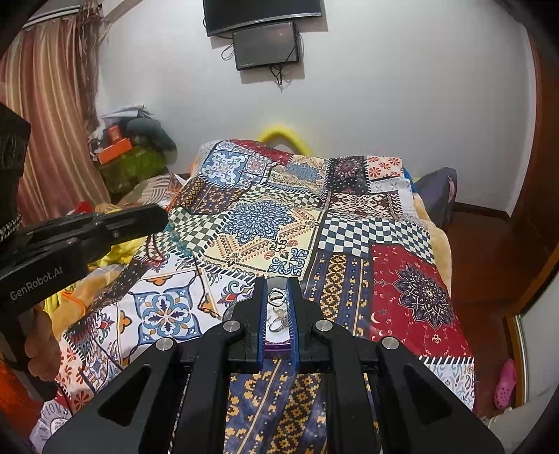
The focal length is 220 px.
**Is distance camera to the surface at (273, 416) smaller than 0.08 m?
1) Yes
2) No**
2

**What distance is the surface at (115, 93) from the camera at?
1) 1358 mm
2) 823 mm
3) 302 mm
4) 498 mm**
1

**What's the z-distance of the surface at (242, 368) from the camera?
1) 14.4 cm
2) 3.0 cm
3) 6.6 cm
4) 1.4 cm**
3

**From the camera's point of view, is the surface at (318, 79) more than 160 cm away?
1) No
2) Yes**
1

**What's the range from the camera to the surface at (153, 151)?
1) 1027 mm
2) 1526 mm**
2

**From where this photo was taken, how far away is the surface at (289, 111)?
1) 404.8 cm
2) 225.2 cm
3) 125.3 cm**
3

